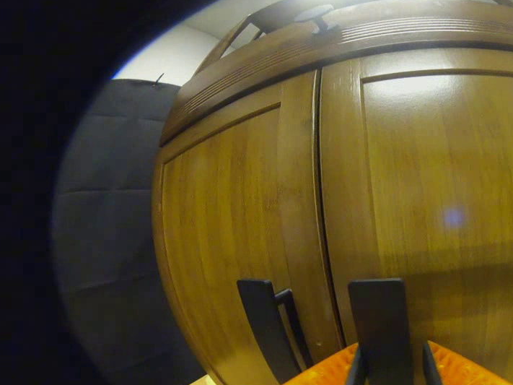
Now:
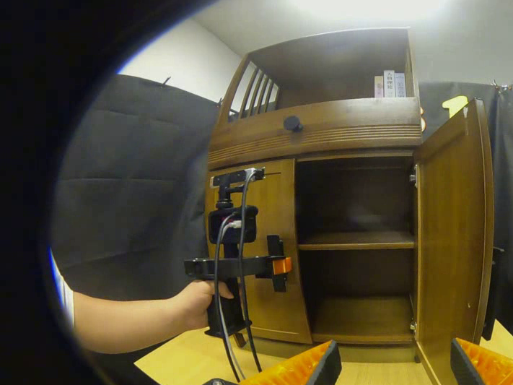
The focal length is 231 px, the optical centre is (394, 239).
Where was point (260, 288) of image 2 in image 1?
hidden
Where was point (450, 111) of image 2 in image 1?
hidden
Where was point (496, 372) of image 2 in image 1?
on the gripper
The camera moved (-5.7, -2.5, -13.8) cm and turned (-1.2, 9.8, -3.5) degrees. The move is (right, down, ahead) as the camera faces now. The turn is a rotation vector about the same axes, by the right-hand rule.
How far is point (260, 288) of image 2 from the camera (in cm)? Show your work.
In image 1: hidden, so can't triangulate
Depth ≈ 49.6 cm
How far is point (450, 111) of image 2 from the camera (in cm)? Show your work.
In image 1: hidden, so can't triangulate
Depth ≈ 107.4 cm
